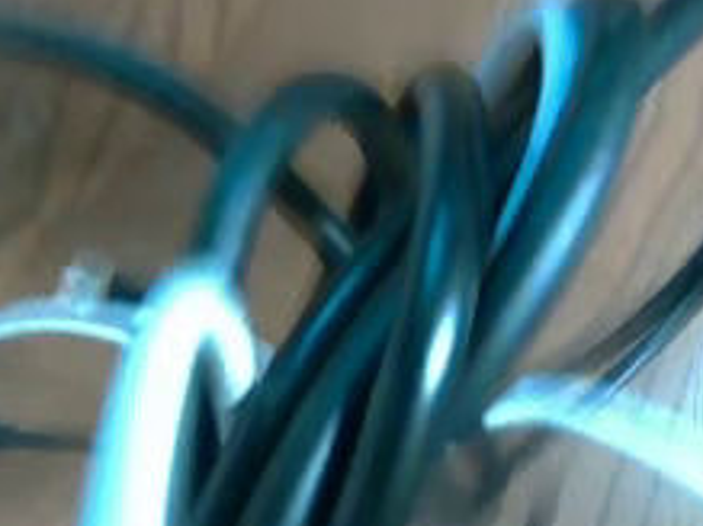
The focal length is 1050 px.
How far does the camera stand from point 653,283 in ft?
1.80

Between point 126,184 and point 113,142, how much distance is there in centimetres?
2.7

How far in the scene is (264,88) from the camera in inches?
21.26

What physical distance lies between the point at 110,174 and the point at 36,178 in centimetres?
3.4

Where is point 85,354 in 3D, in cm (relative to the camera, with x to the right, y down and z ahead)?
(-10.3, 3.5, 39.1)

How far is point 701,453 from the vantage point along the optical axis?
19.02 inches

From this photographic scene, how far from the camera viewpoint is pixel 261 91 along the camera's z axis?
0.54m

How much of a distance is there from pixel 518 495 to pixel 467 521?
29mm

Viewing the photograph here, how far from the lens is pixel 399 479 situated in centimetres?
8.7

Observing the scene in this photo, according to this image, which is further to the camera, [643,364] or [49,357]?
[643,364]

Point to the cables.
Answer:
[399,271]

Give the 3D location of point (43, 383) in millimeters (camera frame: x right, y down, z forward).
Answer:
(-116, 45, 377)

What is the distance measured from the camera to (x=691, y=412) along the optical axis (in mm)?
499

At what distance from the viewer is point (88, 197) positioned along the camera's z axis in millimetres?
445

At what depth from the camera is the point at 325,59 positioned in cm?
57.6

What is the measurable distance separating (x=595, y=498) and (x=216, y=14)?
0.32 m
